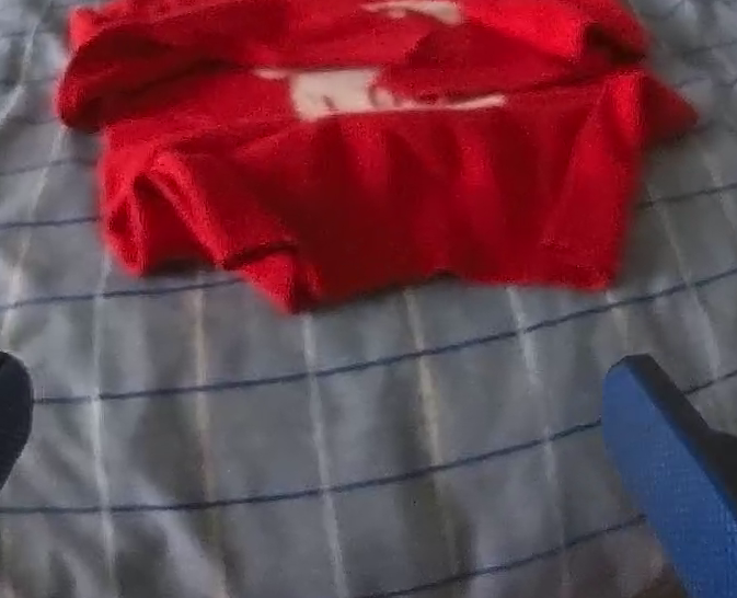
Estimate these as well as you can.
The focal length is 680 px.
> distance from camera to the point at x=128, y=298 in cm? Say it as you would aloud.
Thirty centimetres
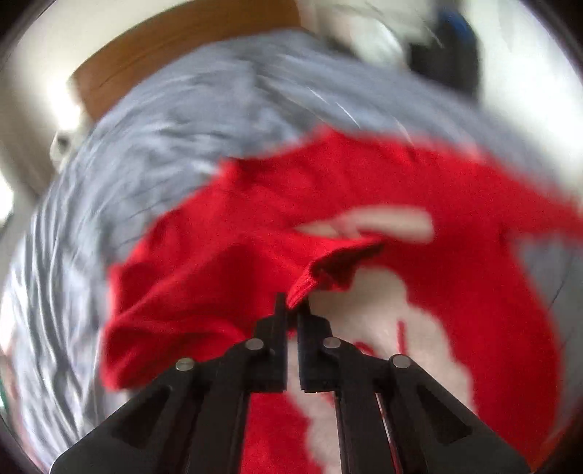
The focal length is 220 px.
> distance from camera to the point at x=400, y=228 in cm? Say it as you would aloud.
Seventeen centimetres
